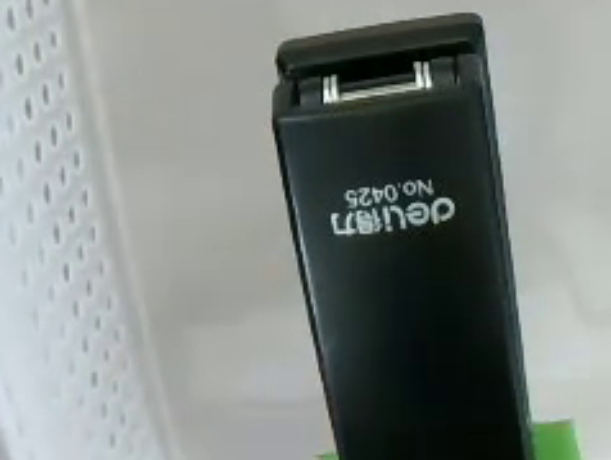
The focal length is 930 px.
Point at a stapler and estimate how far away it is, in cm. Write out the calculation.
Pixel: (412, 371)
Opposite edges: (324, 392), (522, 367)
Apparent size = sqrt((522 - 324)^2 + (392 - 367)^2) = 200 px
Physical size ≈ 2.7 cm
Distance from the camera = focal length * physical size / apparent size = 930 * 2.7 / 200 = 12.6 cm
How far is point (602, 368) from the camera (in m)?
0.313
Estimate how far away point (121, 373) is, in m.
0.280
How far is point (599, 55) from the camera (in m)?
0.264
